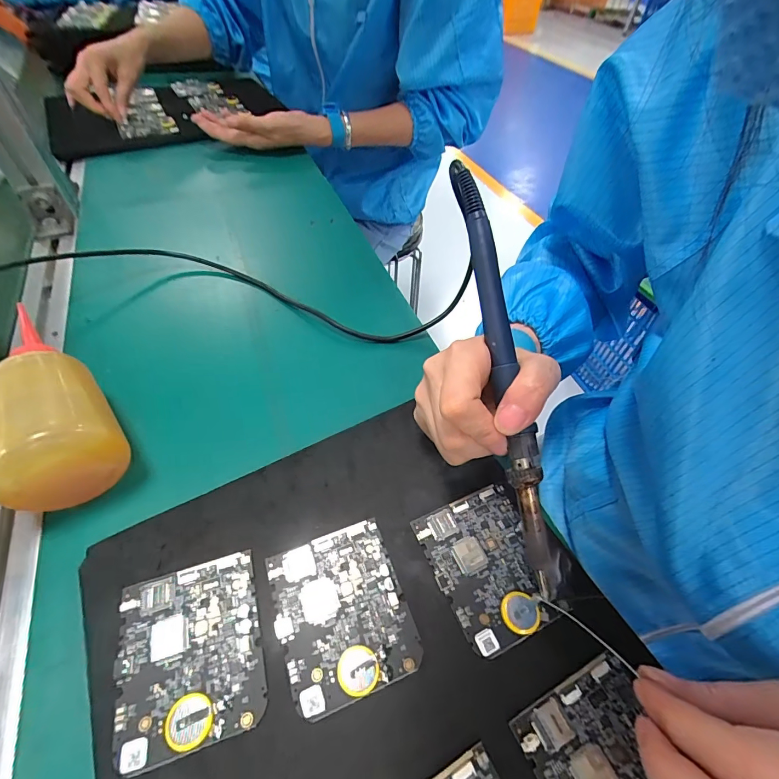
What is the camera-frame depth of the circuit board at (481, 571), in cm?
22.5
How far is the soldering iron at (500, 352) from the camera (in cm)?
21.9
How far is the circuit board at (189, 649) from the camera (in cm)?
19.5
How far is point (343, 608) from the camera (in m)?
0.21
